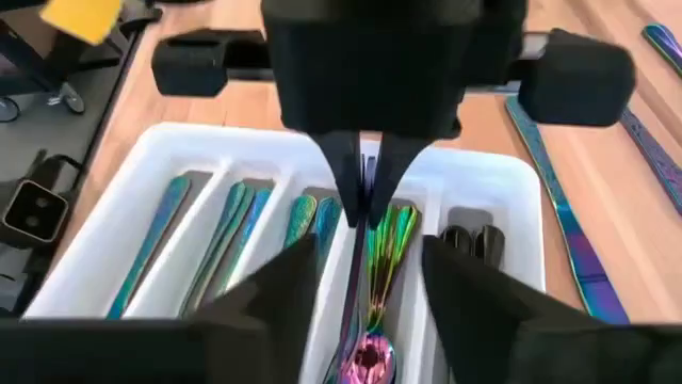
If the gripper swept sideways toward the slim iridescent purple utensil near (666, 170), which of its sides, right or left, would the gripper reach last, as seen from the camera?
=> right
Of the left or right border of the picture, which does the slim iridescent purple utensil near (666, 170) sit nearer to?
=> right
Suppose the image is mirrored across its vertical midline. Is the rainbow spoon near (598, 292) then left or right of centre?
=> left
